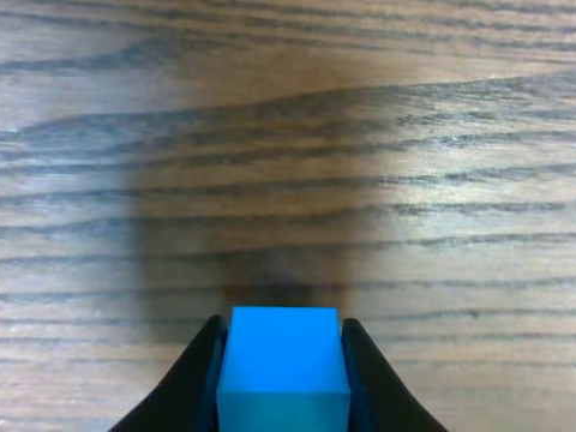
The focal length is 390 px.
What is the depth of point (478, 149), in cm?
8.4
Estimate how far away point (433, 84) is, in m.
0.079
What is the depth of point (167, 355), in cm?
11.0
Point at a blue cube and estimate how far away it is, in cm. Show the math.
Pixel: (285, 388)
Endpoints: (222, 369), (345, 369)
Span in the image = 345 - 222 = 123 px
Actual span: about 2.3 cm
Distance = focal length * actual span / span in the image = 390 * 2.3 / 123 = 7.3 cm
